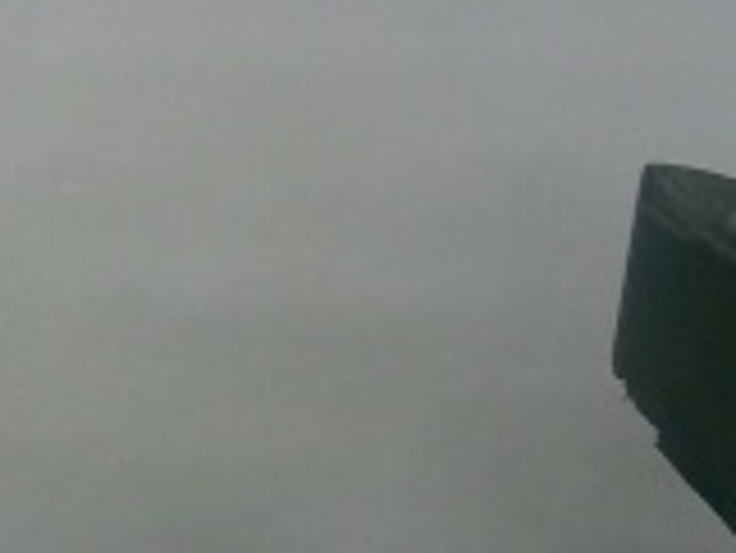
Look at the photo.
the spot at (x=514, y=143) depth from viewpoint = 15.0 centimeters
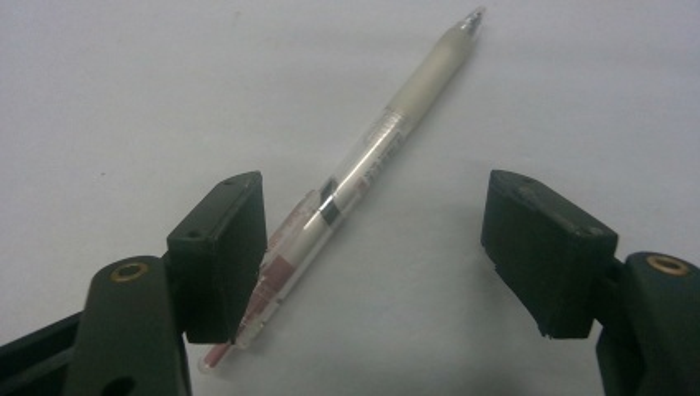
the spot at (x=179, y=174) depth from viewpoint = 12.8 centimeters
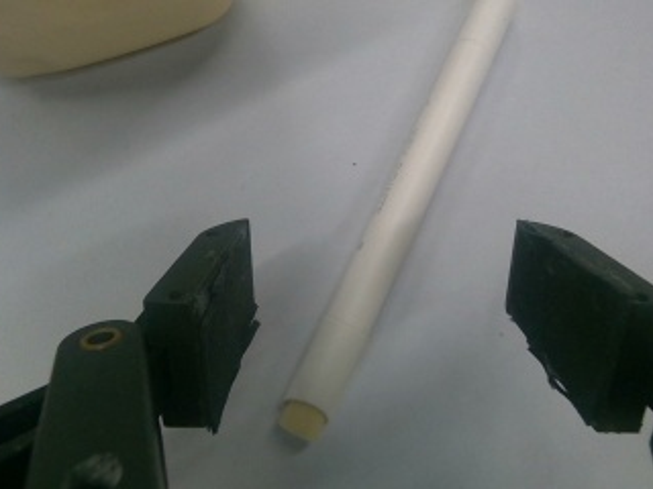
the spot at (x=143, y=141) depth from viewpoint = 12.9 centimeters
